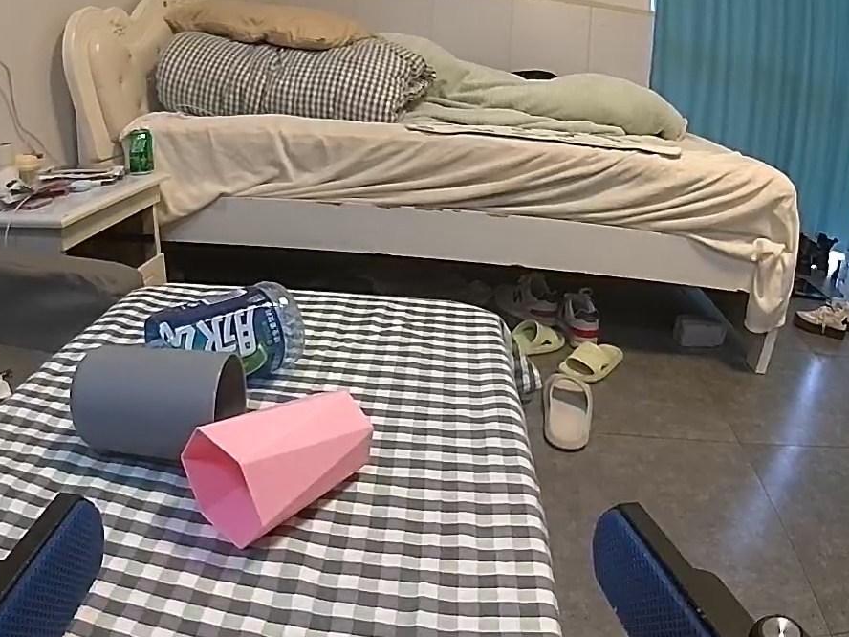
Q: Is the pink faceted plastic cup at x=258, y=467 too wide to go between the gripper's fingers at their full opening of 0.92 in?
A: Yes
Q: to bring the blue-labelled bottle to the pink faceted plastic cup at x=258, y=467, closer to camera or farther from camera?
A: closer
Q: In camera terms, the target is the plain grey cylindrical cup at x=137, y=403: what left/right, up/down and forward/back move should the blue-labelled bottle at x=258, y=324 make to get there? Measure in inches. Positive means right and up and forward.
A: -2.3, -1.9, -3.9
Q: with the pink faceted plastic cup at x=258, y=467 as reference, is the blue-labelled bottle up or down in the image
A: up
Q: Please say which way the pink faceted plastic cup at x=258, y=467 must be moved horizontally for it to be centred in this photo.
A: right
